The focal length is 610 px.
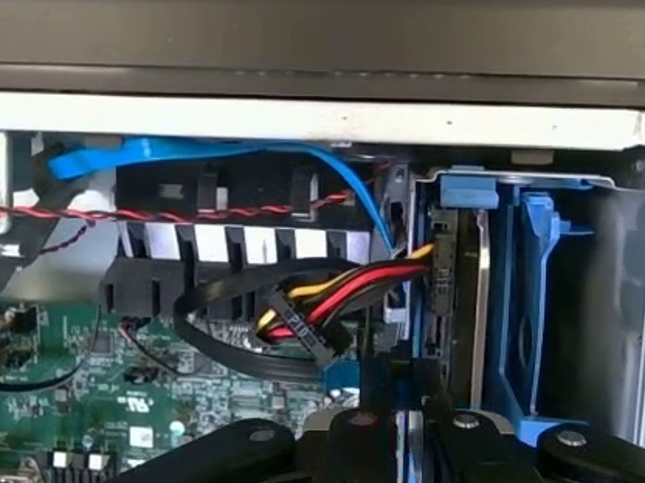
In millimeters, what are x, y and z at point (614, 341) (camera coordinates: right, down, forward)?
(98, 33, 200)

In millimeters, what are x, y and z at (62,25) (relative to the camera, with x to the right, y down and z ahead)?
(-73, -61, 171)

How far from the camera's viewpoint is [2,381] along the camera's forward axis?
1.192 feet

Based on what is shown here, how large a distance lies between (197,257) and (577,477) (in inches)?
7.50

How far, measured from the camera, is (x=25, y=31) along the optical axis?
173 millimetres

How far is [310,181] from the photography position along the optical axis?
0.759ft

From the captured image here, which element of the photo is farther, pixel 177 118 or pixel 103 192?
pixel 103 192

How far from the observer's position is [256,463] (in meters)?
0.096

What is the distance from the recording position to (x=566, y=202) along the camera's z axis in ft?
0.693

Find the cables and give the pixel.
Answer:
[324,299]

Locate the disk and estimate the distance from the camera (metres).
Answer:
[455, 284], 0.188 metres

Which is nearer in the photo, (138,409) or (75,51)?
(75,51)

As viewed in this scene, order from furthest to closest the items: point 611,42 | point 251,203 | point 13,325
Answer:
point 13,325
point 251,203
point 611,42

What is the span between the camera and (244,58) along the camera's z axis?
0.544ft

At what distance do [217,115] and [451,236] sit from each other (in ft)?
0.256

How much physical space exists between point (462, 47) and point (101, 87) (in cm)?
10.1

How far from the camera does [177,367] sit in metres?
0.351

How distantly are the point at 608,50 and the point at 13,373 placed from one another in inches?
13.84

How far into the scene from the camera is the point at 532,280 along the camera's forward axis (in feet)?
0.687
